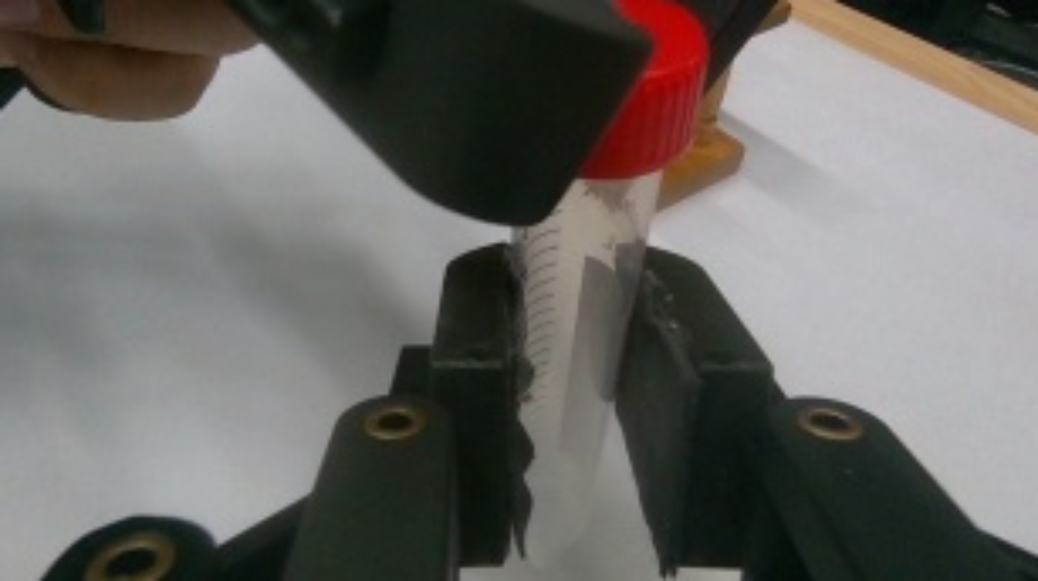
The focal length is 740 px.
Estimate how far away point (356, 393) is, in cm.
25.5
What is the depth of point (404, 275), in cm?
29.7
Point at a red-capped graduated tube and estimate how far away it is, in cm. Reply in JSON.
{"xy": [579, 251], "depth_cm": 7.6}
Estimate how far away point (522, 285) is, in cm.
8.1
